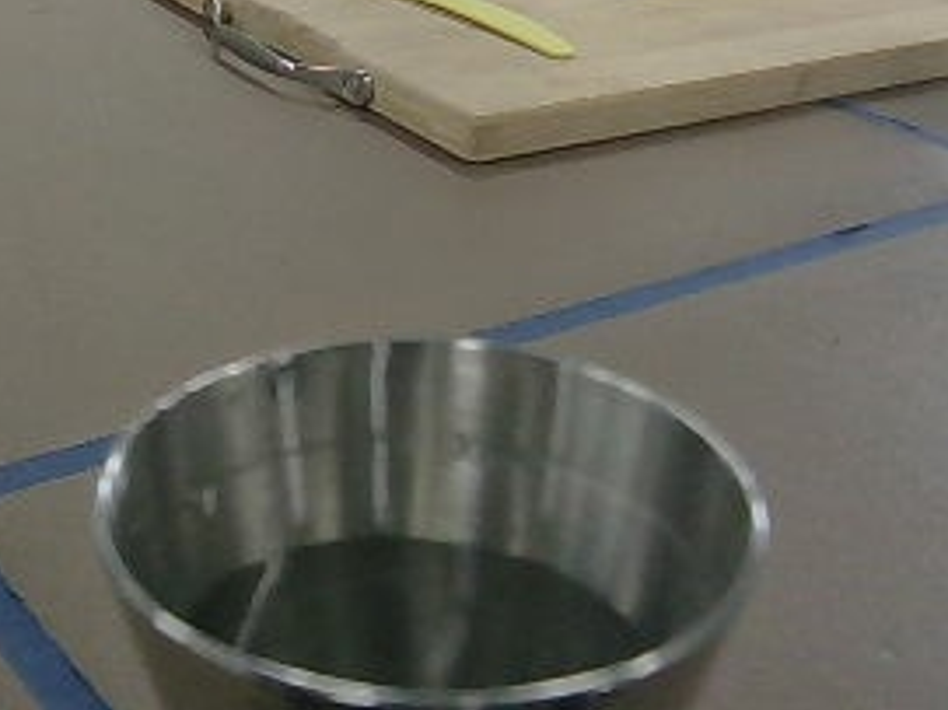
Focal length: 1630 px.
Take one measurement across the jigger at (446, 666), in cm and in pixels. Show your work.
Real size: about 5.8 cm
Endpoints: (148, 666), (704, 666)
Apparent size = 704 - 148 = 556 px
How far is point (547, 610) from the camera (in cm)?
20.4
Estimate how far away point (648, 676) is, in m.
0.161
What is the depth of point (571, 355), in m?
0.422
